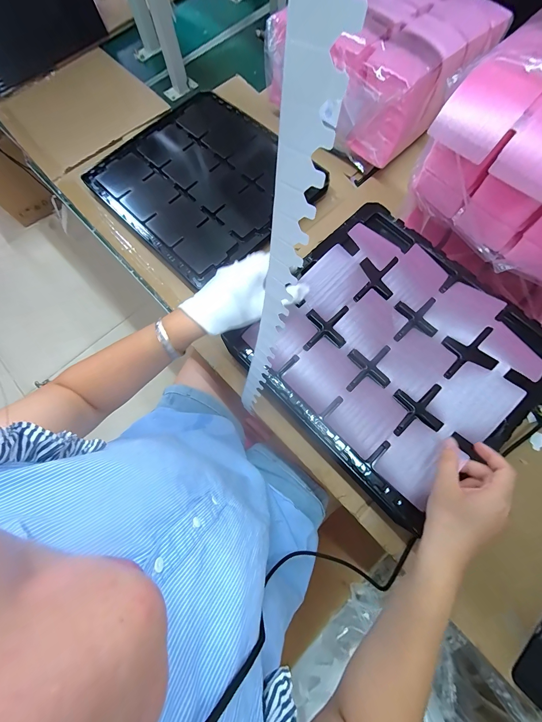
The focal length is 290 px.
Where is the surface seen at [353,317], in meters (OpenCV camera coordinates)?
(0.121, -0.063, 0.420)

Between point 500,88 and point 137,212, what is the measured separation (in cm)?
54.8

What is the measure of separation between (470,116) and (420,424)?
355 mm

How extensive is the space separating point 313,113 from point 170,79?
0.857 metres

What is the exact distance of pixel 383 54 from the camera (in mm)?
446

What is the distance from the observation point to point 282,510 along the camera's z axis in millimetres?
498

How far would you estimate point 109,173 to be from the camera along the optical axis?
57.8 centimetres

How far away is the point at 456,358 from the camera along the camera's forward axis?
39.4 centimetres

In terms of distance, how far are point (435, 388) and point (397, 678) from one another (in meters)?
0.309

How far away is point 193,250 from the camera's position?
524mm

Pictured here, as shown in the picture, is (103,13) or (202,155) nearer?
(202,155)

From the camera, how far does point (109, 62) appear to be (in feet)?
2.288

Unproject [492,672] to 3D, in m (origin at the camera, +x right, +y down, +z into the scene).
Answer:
(0.449, 0.631, 0.582)

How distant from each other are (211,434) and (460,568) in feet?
1.327

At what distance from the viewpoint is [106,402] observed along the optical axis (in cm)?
39.8

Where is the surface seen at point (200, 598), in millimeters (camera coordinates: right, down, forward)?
(-56, 189, 228)

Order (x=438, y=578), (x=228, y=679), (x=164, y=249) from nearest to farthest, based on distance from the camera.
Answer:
(x=228, y=679)
(x=438, y=578)
(x=164, y=249)

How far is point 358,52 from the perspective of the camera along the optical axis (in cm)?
44.6

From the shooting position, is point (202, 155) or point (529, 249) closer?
point (529, 249)

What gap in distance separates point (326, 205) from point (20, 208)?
63.89 inches

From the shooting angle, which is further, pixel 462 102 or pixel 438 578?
pixel 462 102

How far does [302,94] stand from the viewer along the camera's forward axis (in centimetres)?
12.9

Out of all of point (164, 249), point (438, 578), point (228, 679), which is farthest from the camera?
point (164, 249)
